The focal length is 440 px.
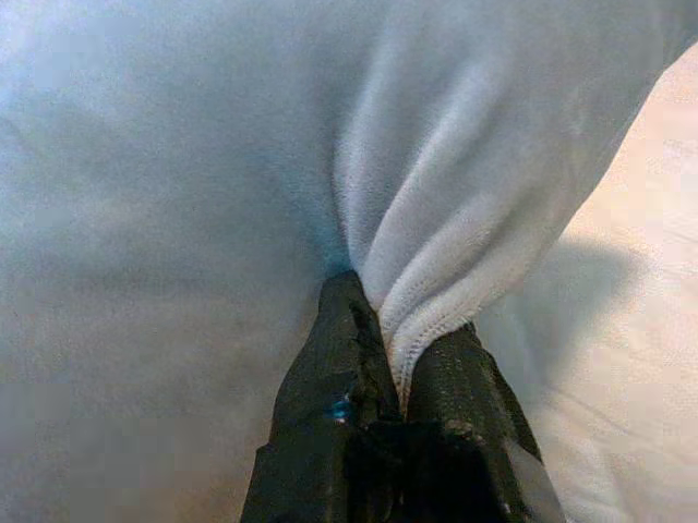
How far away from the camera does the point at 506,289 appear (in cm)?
8.0

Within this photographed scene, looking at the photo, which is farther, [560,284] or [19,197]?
[560,284]

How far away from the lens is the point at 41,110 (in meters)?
0.09

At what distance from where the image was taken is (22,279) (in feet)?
0.28

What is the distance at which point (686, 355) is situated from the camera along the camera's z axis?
281mm

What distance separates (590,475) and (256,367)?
0.25 m

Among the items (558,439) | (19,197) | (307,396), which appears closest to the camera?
(307,396)

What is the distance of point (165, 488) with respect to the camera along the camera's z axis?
0.307 ft

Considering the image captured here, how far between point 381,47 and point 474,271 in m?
0.04

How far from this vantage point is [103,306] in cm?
8.8

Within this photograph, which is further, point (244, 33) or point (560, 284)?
point (560, 284)

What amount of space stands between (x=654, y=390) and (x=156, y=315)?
0.30 m

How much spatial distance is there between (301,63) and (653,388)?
0.30 meters

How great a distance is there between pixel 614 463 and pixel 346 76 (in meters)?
0.28

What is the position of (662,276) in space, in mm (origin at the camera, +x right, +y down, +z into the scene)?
(231, 14, 321)

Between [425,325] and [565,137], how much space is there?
2.00 inches

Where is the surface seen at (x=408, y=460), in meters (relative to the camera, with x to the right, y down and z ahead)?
(0.009, 0.029, 0.063)

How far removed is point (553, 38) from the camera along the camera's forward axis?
0.282 feet

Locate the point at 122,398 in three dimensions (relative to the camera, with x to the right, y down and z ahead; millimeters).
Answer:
(-46, 29, 90)

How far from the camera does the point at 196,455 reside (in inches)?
3.82

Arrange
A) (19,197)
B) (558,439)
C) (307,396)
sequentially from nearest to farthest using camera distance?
(307,396) → (19,197) → (558,439)

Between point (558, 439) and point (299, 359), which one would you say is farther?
point (558, 439)

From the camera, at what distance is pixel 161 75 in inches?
3.24
